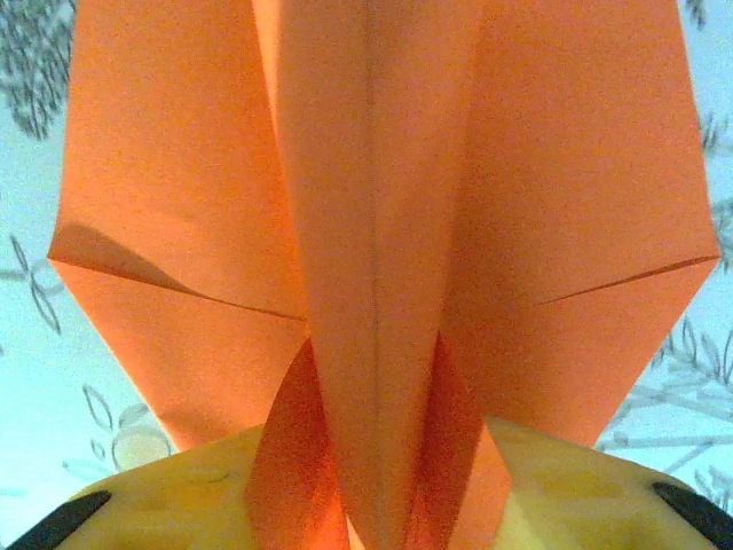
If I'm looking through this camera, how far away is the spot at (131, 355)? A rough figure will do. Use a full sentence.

The distance from the camera to the spot at (131, 355) is 9 cm.

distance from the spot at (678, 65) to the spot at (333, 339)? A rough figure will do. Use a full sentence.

The estimated distance from the spot at (333, 339) to the spot at (678, 65) is 8 cm.

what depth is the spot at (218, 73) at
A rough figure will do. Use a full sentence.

From the lens, the spot at (218, 73) is about 8 cm away.

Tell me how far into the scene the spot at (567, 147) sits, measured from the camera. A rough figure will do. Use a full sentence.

Looking through the camera, the spot at (567, 147) is about 8 cm away.

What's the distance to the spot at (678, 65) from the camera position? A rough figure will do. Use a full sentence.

From the look of it, the spot at (678, 65) is 8 cm from the camera.

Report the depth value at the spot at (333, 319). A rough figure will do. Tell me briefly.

The spot at (333, 319) sits 8 cm from the camera.

